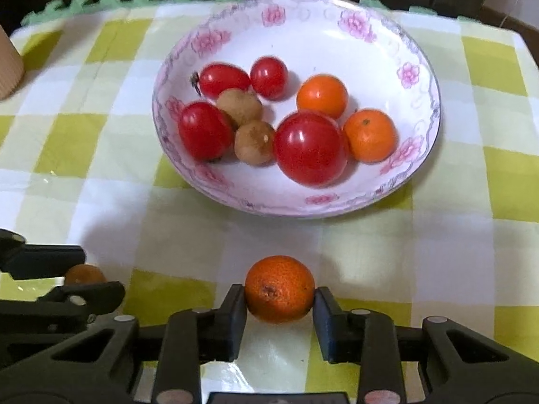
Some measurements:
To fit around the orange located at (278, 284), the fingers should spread 1 in.
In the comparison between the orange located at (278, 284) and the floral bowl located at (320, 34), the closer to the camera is the orange.
